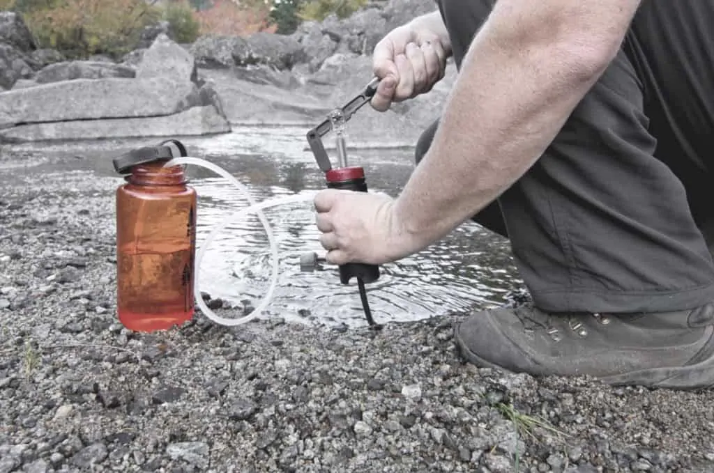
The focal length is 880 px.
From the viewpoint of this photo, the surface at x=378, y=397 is 913 mm away.
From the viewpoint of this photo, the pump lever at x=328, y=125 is 1070 mm away.
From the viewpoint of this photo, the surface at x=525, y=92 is 818 mm away.
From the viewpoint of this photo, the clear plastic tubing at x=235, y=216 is 1045 mm away.
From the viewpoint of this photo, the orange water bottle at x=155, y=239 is 1017 mm away.
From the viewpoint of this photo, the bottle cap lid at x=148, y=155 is 959 mm away.
